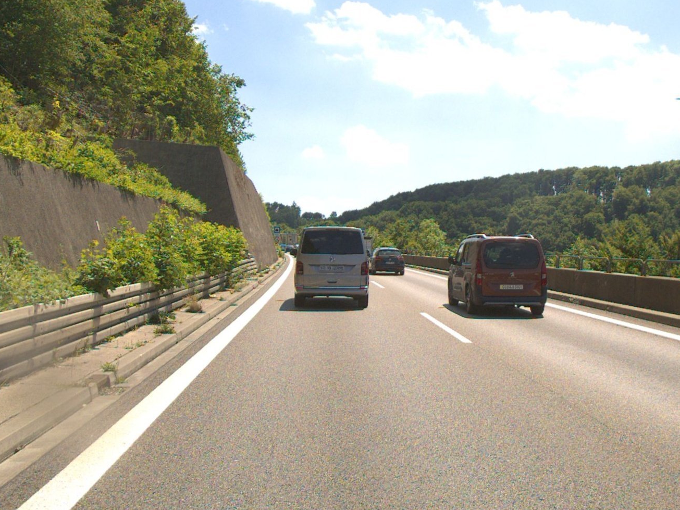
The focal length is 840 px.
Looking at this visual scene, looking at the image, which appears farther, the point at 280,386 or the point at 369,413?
the point at 280,386

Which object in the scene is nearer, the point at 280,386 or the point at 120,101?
the point at 280,386

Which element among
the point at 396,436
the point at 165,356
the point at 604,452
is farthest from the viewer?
the point at 165,356

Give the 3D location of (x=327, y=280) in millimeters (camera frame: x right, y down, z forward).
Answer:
(-296, 573, 19962)

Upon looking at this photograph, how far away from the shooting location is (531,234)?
19884 mm

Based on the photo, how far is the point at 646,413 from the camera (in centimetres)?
804

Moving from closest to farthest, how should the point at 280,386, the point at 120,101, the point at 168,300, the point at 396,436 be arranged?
1. the point at 396,436
2. the point at 280,386
3. the point at 168,300
4. the point at 120,101

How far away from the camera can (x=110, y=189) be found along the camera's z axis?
21.2 metres

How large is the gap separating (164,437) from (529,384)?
4593 mm

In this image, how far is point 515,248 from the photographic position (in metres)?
18.8

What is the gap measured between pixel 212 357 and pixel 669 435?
6.38 meters

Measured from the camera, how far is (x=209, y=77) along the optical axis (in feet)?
215

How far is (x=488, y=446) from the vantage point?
6506 mm

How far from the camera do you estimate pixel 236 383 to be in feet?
31.1

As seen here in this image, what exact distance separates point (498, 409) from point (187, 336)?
7.36 m

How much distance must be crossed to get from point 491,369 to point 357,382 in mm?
2016

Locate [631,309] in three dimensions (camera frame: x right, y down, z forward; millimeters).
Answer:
(6799, 1217, 19569)

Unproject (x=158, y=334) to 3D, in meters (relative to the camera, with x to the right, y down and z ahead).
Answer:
(-2.78, 1.17, 12.95)

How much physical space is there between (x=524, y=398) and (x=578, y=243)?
132 feet

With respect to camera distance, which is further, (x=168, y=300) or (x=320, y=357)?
(x=168, y=300)

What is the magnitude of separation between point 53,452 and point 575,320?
45.9 ft

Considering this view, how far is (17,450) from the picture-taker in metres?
6.30

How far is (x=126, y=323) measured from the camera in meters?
12.8
